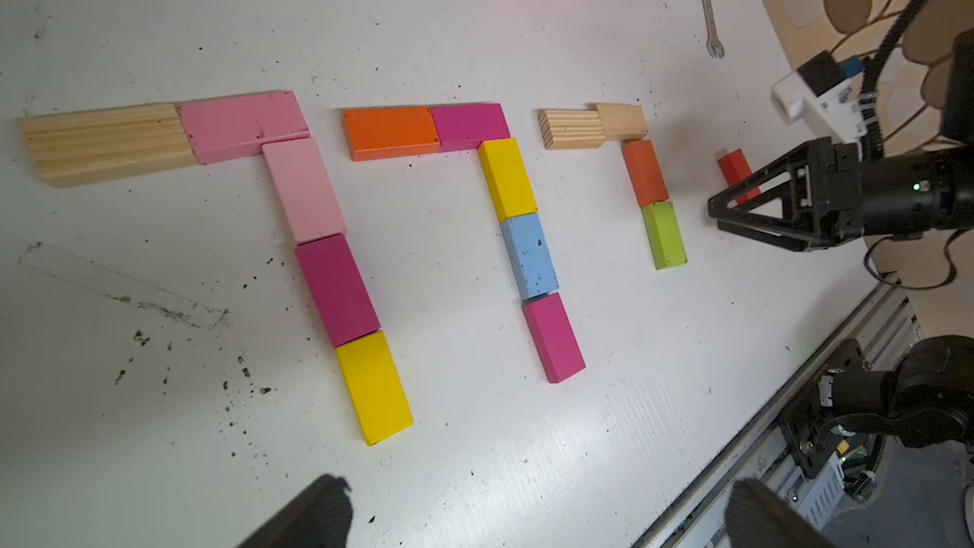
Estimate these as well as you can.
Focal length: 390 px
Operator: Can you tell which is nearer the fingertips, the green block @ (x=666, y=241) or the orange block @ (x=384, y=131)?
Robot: The orange block
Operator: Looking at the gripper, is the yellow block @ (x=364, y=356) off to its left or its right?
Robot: Left
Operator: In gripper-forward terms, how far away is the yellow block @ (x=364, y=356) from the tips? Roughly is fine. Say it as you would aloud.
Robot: Thirteen centimetres
